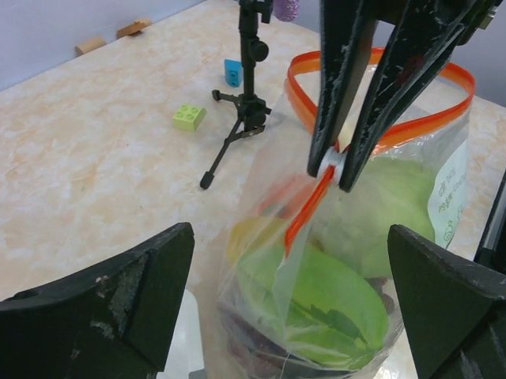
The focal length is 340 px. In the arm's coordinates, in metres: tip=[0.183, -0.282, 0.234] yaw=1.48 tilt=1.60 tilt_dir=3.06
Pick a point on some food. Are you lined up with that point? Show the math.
Food: at (319, 305)
Going straight down, the gripper lands at: (273, 368)
Gap right in the image ≈ 0.022 m
Gap up in the image ≈ -0.006 m (as if seen from straight overhead; perspective puts the point's pixel above the landing spot)
Image right, in the arm's axes = (cos(yaw), sin(yaw)) = (cos(1.48), sin(1.48)) = (0.091, 0.996)
Image up, in the arm's axes = (-sin(yaw), cos(yaw)) = (-0.996, 0.091)
Move = gap right × image right + gap up × image up = 0.022 × (0.091, 0.996) + (-0.006) × (-0.996, 0.091) = (0.008, 0.021) m
Goal = tip + move = (0.183, -0.282) + (0.008, 0.021) = (0.191, -0.261) m
Length of the move = √(0.008² + 0.021²) = 0.022 m
Lined up (within 0.02 m)? 0.022 ≥ 0.02, so no
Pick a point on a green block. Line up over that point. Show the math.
Green block: at (189, 118)
Going straight down, the gripper lands at: (273, 368)
Gap right in the image ≈ -0.132 m
Gap up in the image ≈ 0.317 m
Image right, in the arm's axes = (cos(yaw), sin(yaw)) = (cos(1.48), sin(1.48)) = (0.091, 0.996)
Image up, in the arm's axes = (-sin(yaw), cos(yaw)) = (-0.996, 0.091)
Move = gap right × image right + gap up × image up = -0.132 × (0.091, 0.996) + 0.317 × (-0.996, 0.091) = (-0.328, -0.103) m
Goal = tip + move = (0.183, -0.282) + (-0.328, -0.103) = (-0.145, -0.385) m
Length of the move = √((-0.328)² + (-0.103)²) = 0.344 m
Lined up to begin with (within 0.02 m)? 0.344 ≥ 0.02, so no
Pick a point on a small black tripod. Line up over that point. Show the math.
Small black tripod: at (244, 118)
Going straight down, the gripper lands at: (273, 368)
Gap right in the image ≈ -0.049 m
Gap up in the image ≈ 0.285 m
Image right, in the arm's axes = (cos(yaw), sin(yaw)) = (cos(1.48), sin(1.48)) = (0.091, 0.996)
Image up, in the arm's axes = (-sin(yaw), cos(yaw)) = (-0.996, 0.091)
Move = gap right × image right + gap up × image up = -0.049 × (0.091, 0.996) + 0.285 × (-0.996, 0.091) = (-0.288, -0.023) m
Goal = tip + move = (0.183, -0.282) + (-0.288, -0.023) = (-0.105, -0.305) m
Length of the move = √((-0.288)² + (-0.023)²) = 0.289 m
Lined up to begin with (within 0.02 m)? 0.289 ≥ 0.02, so no
